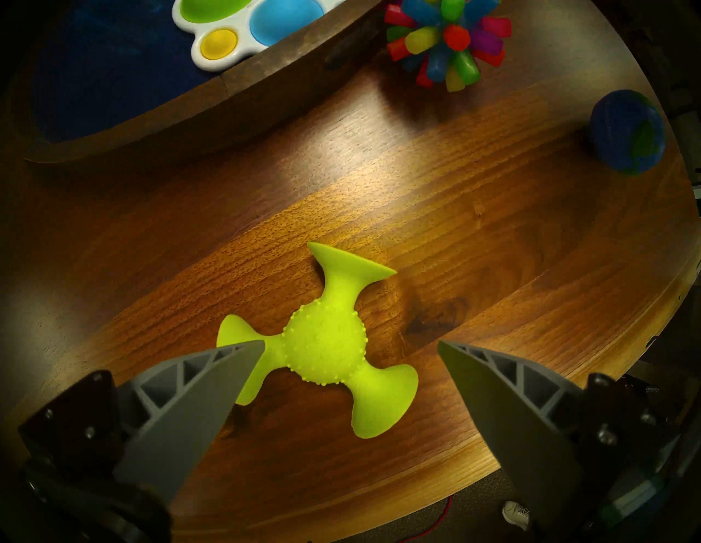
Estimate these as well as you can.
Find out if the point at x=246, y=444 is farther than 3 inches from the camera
Yes.
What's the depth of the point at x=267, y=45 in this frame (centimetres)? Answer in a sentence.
The distance between the lens and the point at x=267, y=45 is 14.4 centimetres.
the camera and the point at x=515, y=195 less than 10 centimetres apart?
No.
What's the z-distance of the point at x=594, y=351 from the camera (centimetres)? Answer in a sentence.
The estimated depth of the point at x=594, y=351 from the camera is 18.7 centimetres.
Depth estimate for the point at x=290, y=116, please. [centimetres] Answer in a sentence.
The z-distance from the camera to the point at x=290, y=116 is 16.7 centimetres.
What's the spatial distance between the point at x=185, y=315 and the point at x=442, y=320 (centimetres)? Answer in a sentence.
Between the point at x=185, y=315 and the point at x=442, y=320, the distance is 17.6 centimetres.
